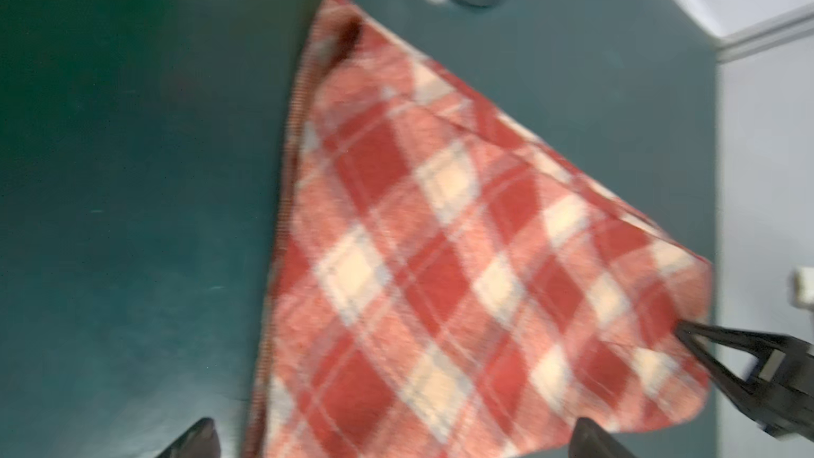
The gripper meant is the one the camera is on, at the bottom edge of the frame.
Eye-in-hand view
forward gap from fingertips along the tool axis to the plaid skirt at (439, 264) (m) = 0.151
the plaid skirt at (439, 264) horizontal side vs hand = right
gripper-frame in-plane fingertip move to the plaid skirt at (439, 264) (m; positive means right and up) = [0.031, -0.035]
